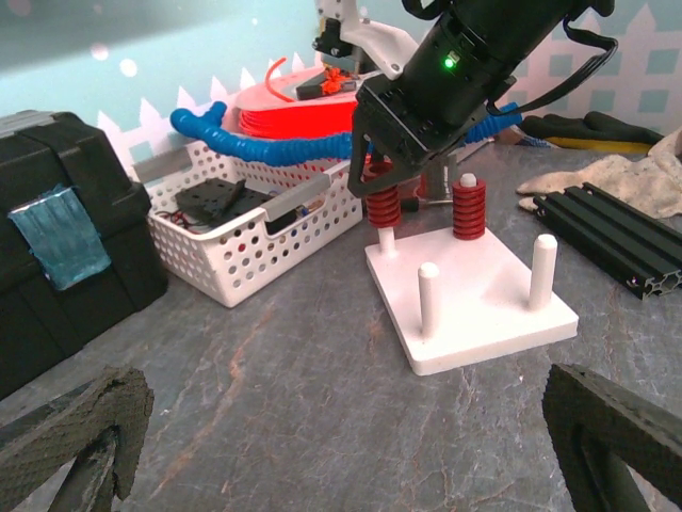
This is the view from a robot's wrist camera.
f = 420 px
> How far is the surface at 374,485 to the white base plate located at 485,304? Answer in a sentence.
Between the surface at 374,485 and the white base plate located at 485,304, the distance is 15.6 cm.
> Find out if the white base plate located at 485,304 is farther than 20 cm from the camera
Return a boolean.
True
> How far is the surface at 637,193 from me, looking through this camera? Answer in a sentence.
The surface at 637,193 appears at a camera distance of 41.0 cm.
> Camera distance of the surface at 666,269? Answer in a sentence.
The depth of the surface at 666,269 is 30.5 cm.
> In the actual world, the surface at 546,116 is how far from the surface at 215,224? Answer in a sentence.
As the crow flies, the surface at 546,116 to the surface at 215,224 is 51.9 cm.
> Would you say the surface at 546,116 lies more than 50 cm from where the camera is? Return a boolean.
True
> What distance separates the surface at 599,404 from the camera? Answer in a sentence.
The camera sees the surface at 599,404 at a depth of 7.4 cm.
